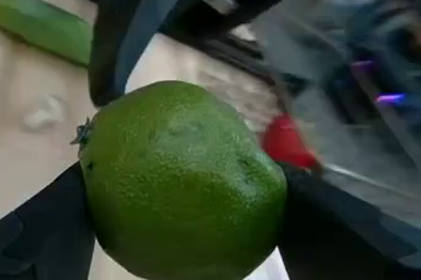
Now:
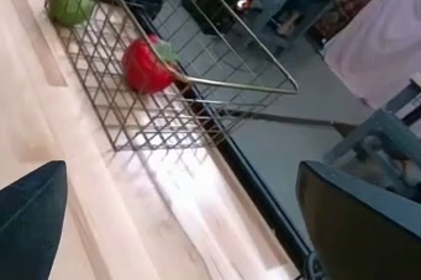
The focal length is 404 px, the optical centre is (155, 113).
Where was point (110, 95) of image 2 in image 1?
hidden
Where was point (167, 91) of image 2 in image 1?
hidden
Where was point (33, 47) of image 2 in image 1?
hidden
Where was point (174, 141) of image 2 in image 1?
hidden
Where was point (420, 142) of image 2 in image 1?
out of view
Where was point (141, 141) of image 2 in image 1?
hidden
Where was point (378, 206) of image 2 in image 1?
on the gripper
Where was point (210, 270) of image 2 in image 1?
out of view
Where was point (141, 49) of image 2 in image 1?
[282, 127]
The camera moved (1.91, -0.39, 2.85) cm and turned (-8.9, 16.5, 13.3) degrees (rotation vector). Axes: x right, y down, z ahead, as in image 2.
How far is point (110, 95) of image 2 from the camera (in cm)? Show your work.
Same point in image 1: hidden, so can't triangulate
Depth by eye ≈ 46.8 cm
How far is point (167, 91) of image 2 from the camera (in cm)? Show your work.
Same point in image 1: hidden, so can't triangulate
Depth by eye ≈ 55.1 cm
